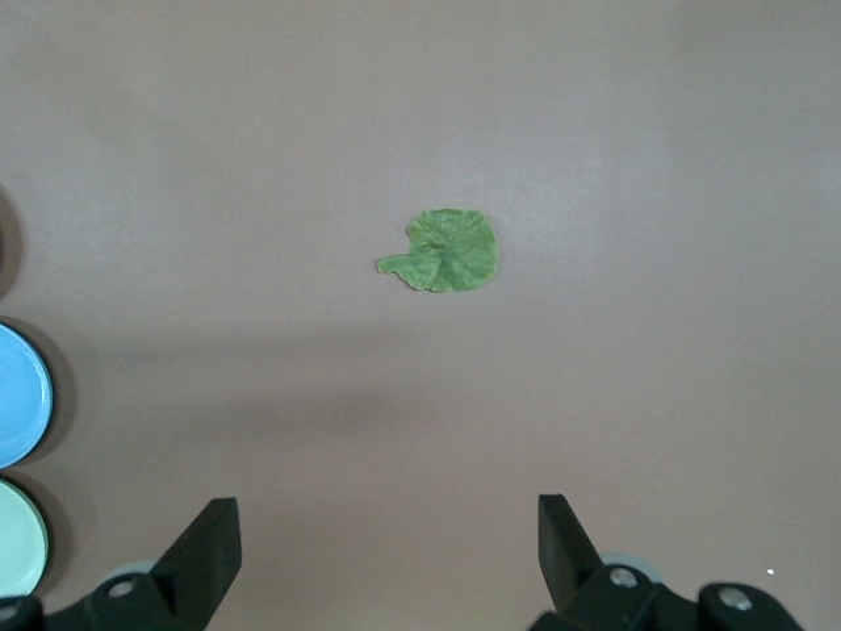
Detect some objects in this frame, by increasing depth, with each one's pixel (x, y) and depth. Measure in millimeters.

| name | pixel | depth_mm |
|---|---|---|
| green leaf | [450, 250] | 626 |
| blue plastic plate | [25, 383] | 637 |

